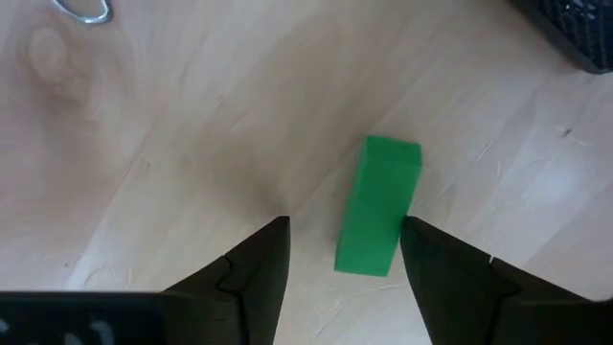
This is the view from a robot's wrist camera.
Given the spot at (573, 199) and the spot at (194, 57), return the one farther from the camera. The spot at (573, 199).
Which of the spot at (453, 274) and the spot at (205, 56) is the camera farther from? The spot at (205, 56).
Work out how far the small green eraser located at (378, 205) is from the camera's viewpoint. 0.103 m.
